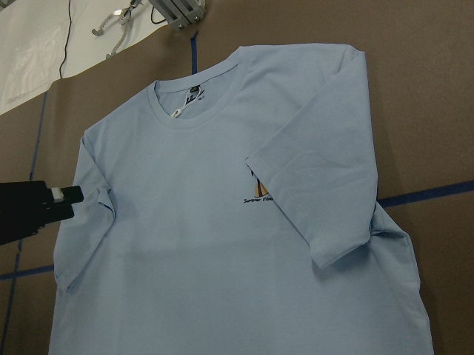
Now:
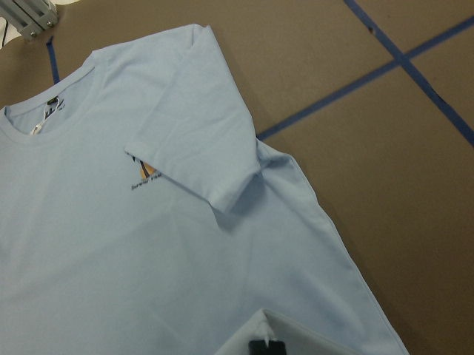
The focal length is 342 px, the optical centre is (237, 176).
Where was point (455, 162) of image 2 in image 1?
out of view
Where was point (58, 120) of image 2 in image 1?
[196, 110]
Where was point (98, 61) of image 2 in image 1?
[242, 59]
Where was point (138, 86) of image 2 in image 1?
[274, 99]
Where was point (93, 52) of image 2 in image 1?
[240, 47]
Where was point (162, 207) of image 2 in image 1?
[266, 231]
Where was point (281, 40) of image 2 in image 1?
[440, 94]
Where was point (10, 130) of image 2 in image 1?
[155, 105]
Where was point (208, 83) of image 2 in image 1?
[343, 121]
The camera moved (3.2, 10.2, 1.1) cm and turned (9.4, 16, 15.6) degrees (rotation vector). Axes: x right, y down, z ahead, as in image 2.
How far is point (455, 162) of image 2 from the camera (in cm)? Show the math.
Match in image 1: out of view, so can't triangulate
Depth by eye: about 30.9 cm
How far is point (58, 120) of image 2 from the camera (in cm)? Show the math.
Match in image 1: (196, 110)
Lens distortion: small
With the camera's turn undone = (196, 110) rotated by (-9.4, -16, -15.6) degrees = (85, 191)
Parallax in y = 191 - 120 = 71 px
Pixels from centre = 191 - 176 = 15 px
Depth = (focal length * move down - pixels from centre * move ahead) / parallax = (342 * 10.2 - 15 * 1.1) / 71 = (3488.4 - 16.5) / 71 = 3471.9 / 71 = 48.9 cm
